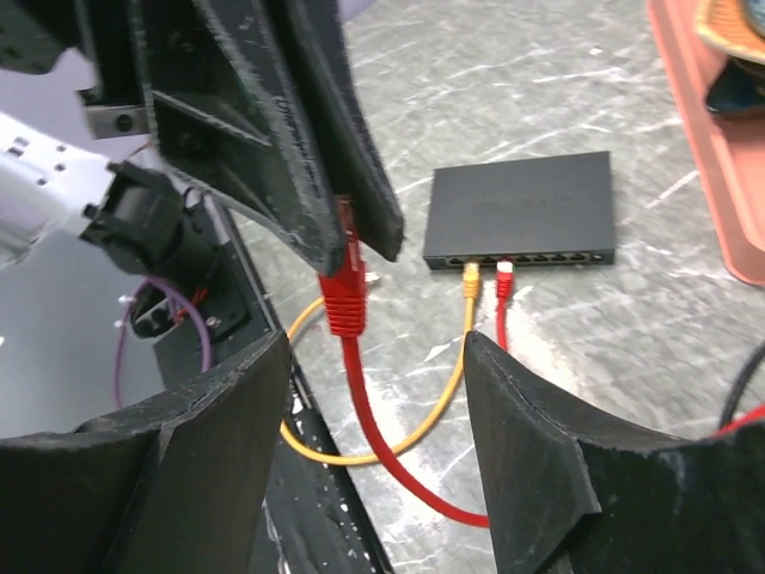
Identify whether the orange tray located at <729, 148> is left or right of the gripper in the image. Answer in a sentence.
I'd say right.
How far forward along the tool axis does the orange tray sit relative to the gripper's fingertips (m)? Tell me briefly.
0.25 m.
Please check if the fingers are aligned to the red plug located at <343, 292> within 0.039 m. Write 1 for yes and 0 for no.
1
